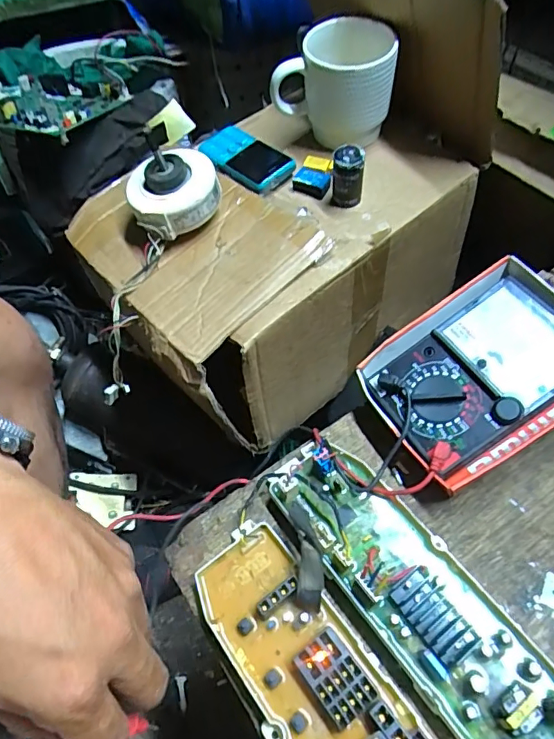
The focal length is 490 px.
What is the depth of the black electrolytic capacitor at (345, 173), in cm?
48.5
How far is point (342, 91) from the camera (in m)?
0.474
